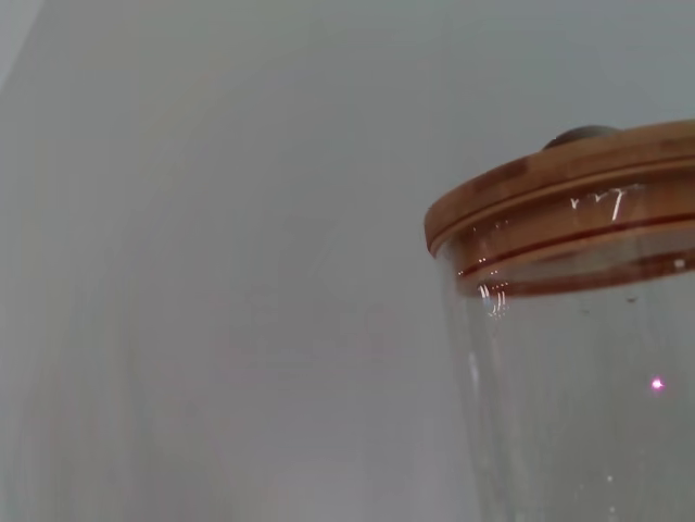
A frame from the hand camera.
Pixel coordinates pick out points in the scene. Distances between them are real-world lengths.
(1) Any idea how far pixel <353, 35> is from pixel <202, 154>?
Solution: Roughly 33.6 cm.
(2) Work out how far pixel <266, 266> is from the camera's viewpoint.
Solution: Roughly 69.8 cm.
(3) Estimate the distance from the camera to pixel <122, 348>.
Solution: Roughly 89.9 cm.
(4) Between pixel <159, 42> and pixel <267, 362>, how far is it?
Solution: Roughly 45.2 cm.
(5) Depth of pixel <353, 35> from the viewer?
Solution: Roughly 50.5 cm.
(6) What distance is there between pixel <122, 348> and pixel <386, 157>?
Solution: Roughly 55.9 cm.
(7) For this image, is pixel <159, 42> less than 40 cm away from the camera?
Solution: No.
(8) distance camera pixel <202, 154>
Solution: Roughly 78.5 cm.
